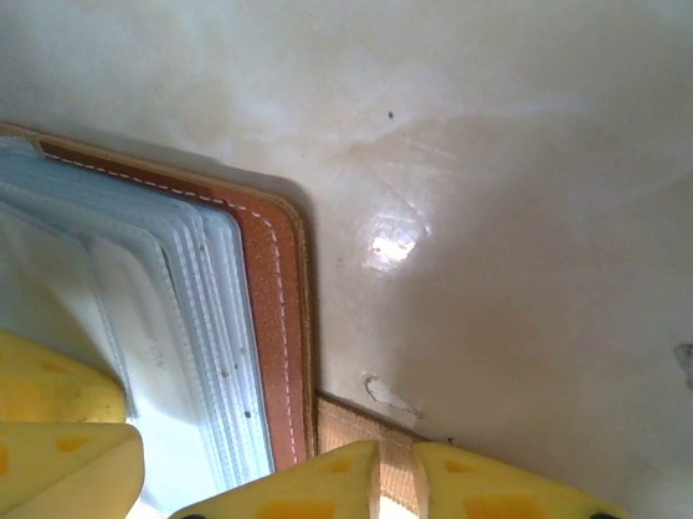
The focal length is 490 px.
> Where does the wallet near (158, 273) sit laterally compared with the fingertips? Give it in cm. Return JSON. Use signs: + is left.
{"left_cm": 3.9}
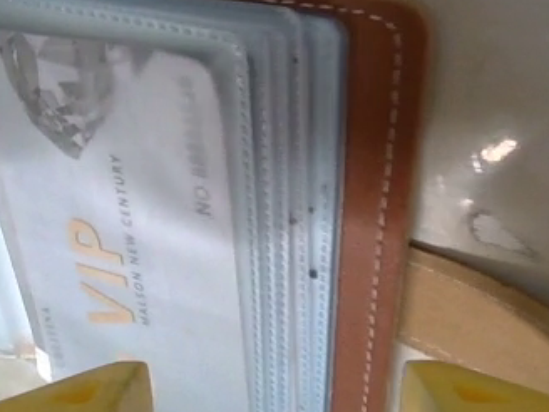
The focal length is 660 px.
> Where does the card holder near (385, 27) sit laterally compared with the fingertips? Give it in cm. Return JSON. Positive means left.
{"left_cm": -1.5}
